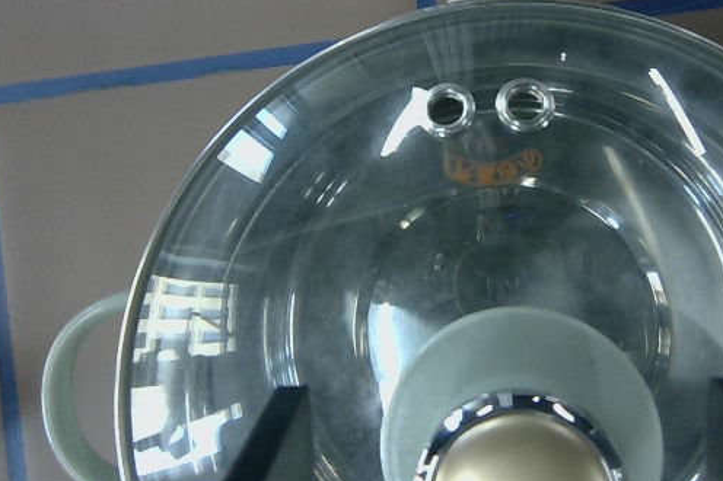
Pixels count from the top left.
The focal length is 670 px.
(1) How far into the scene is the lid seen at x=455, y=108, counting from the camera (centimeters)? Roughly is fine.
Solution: Roughly 23 centimetres.
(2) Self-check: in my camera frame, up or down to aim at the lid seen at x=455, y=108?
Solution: Go up to aim at the lid seen at x=455, y=108.
